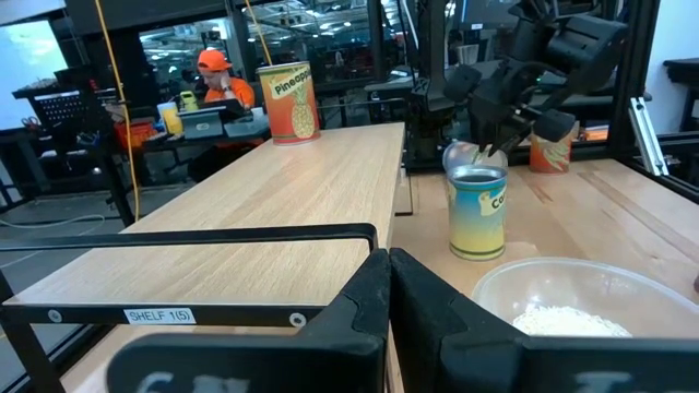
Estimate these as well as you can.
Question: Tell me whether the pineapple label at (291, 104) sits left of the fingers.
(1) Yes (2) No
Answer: 1

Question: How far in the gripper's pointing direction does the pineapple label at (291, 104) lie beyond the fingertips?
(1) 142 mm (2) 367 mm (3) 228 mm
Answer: 2

